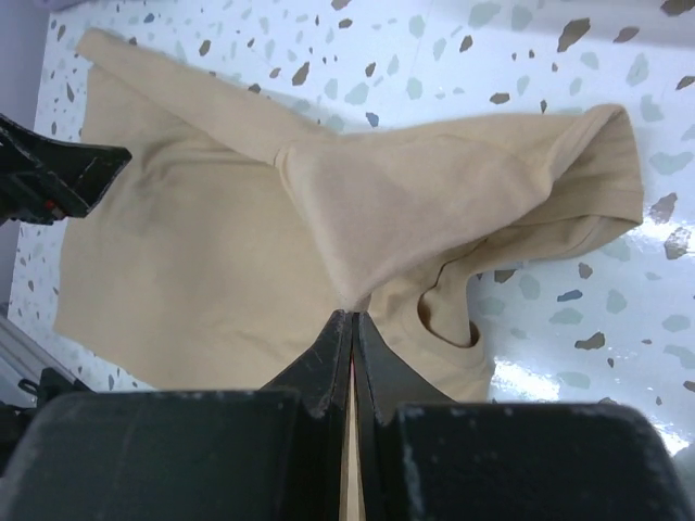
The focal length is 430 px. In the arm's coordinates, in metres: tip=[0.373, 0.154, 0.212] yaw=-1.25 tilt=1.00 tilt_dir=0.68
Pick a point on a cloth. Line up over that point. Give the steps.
Cloth: at (250, 221)
Going straight down, the gripper lands at: (465, 299)
Offset right in the image ≈ -0.227 m
Offset up in the image ≈ 0.072 m
Image right, in the arm's axes = (cos(yaw), sin(yaw)) = (cos(-1.25), sin(-1.25)) = (0.315, -0.949)
Image up, in the arm's axes = (-sin(yaw), cos(yaw)) = (0.949, 0.315)
Move = offset right · image right + offset up · image up = -0.227 · (0.315, -0.949) + 0.072 · (0.949, 0.315) = (-0.003, 0.238) m
Target = tip + move = (0.373, 0.154) + (-0.003, 0.238) = (0.370, 0.392) m
Length of the move = √((-0.003)² + 0.238²) = 0.238 m
Lined up before the move (within 0.02 m)? 0.238 ≥ 0.02, so no
